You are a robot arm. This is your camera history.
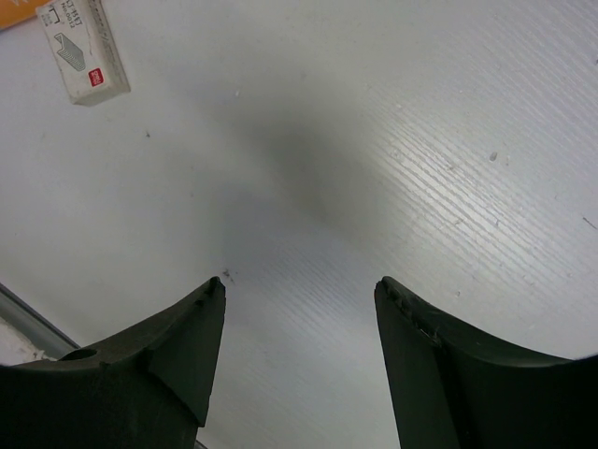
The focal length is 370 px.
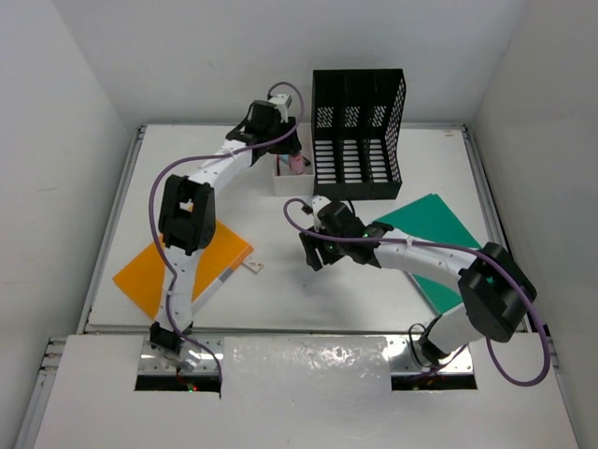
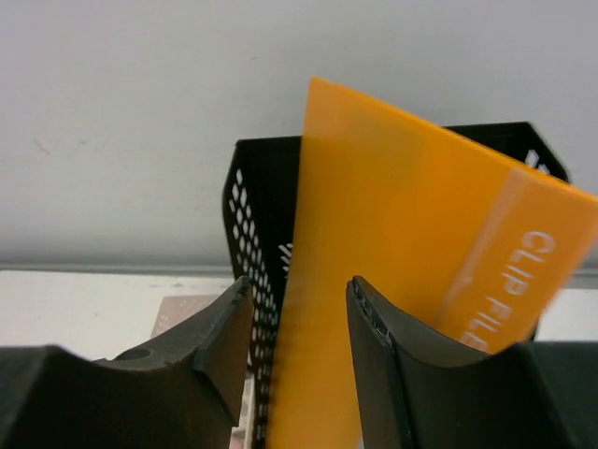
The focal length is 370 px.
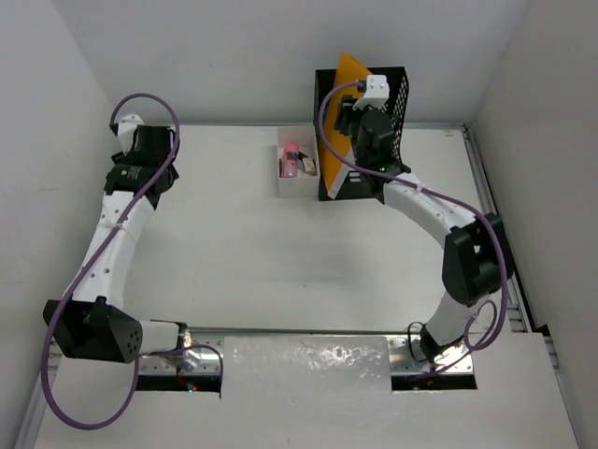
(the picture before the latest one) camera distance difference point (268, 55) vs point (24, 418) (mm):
351
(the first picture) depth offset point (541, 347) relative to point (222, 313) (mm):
64
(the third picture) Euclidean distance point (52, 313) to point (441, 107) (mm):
604
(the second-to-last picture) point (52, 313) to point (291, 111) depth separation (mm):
117
